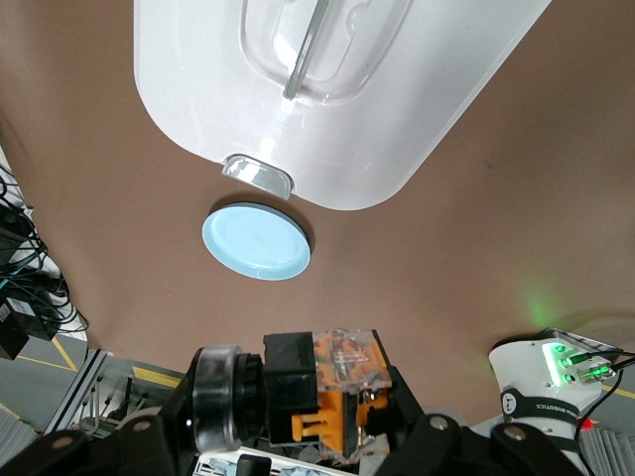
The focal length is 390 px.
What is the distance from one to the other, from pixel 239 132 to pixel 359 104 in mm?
102

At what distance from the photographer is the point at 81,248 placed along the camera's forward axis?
0.78 meters

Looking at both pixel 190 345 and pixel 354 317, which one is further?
pixel 190 345

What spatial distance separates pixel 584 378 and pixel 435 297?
309 mm

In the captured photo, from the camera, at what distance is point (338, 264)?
67.9 centimetres

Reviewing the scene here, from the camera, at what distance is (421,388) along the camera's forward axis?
1.02m

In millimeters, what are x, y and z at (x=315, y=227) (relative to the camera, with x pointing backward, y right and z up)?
(-617, -7, 19)

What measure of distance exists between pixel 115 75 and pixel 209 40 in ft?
0.90

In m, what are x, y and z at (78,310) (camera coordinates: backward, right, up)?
(-1.010, -0.639, -0.189)

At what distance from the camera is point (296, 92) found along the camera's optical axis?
0.859ft

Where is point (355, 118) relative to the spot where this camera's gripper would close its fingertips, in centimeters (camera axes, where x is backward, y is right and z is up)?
(-12.8, 3.8, 15.2)

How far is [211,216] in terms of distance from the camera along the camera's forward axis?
61.9 centimetres

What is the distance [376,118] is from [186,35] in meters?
0.15

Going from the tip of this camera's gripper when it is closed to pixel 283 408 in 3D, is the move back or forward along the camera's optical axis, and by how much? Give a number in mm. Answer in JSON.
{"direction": "back", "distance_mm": 48}

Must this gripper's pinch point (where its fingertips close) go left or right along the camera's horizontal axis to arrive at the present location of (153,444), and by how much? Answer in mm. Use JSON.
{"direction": "left", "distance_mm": 33}

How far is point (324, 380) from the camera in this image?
118 mm

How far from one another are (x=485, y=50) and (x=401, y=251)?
40.9 centimetres

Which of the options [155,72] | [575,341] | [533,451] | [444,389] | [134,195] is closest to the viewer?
[533,451]

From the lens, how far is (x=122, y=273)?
0.83 metres

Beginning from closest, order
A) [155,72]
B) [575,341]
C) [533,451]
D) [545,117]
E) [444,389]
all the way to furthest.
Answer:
1. [533,451]
2. [155,72]
3. [545,117]
4. [575,341]
5. [444,389]

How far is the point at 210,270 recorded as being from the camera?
0.76 meters

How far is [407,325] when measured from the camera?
31.23 inches

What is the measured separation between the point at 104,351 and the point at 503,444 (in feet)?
4.74

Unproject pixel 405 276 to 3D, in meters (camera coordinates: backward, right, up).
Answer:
(-0.672, 0.150, -0.064)

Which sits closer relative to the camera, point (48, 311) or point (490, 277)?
point (490, 277)

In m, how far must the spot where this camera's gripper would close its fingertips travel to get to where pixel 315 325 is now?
0.71

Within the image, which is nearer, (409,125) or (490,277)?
(409,125)
